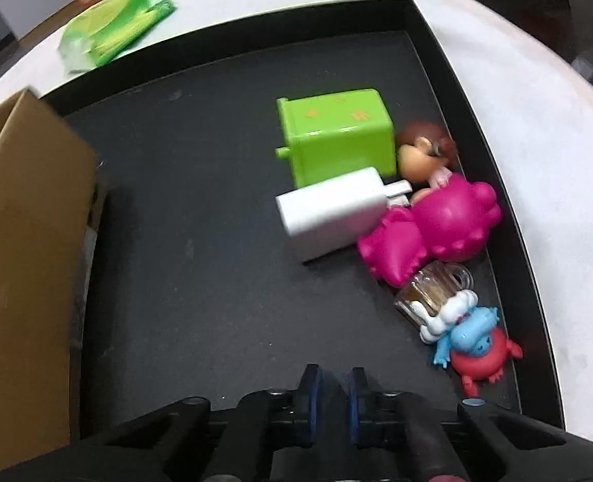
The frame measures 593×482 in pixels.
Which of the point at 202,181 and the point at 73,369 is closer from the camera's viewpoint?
the point at 73,369

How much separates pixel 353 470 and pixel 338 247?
0.101 metres

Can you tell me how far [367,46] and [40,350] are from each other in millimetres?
287

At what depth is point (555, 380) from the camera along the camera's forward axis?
114mm

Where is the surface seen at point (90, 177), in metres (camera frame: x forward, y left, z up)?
(0.203, 0.123, 0.040)

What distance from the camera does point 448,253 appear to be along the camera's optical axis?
147 mm

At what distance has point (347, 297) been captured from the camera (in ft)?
0.575

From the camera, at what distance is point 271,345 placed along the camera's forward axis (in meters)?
0.172

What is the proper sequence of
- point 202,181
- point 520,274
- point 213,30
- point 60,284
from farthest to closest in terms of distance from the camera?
point 213,30
point 202,181
point 60,284
point 520,274

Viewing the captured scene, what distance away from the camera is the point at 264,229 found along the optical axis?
0.664 ft

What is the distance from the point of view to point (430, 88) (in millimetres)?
231

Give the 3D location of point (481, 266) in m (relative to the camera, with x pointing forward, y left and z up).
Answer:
(0.170, -0.089, -0.011)

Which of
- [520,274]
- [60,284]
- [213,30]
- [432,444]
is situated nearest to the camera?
[432,444]

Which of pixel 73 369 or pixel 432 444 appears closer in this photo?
pixel 432 444

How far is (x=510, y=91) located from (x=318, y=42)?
0.488ft

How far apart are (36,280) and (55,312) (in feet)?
0.063

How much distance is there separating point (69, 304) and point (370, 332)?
0.153 metres

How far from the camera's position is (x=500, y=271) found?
16.1 centimetres

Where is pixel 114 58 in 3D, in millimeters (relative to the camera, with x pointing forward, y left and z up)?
(367, 211, 212)

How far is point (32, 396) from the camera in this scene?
13.3 centimetres

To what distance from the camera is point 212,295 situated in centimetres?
19.0

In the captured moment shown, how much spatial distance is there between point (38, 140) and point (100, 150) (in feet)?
0.358

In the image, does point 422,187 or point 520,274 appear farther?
point 422,187
